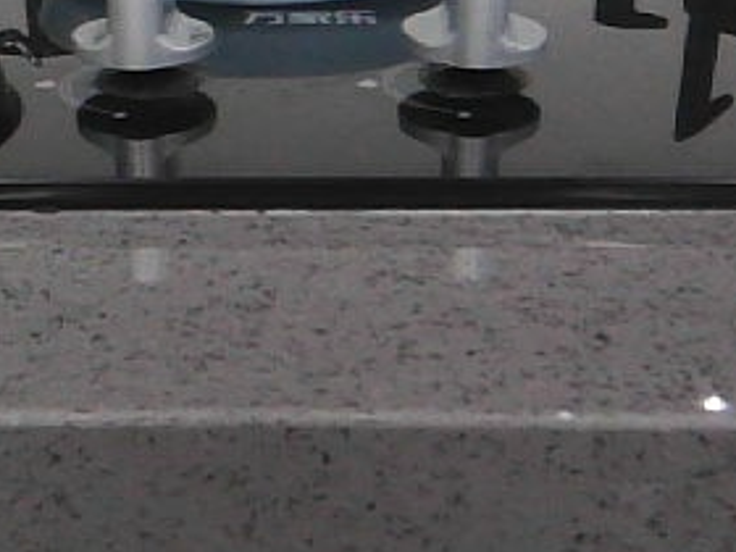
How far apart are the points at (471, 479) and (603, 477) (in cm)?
2.4
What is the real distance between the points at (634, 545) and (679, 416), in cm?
2.8
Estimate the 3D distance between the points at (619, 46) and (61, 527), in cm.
65.6
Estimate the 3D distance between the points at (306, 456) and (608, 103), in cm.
64.7
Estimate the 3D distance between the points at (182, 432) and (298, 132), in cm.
63.1
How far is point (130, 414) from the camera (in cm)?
23.6
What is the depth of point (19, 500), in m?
0.242
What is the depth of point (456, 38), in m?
0.350
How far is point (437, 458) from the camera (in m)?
0.236
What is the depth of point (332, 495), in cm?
24.0
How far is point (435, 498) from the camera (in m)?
0.239
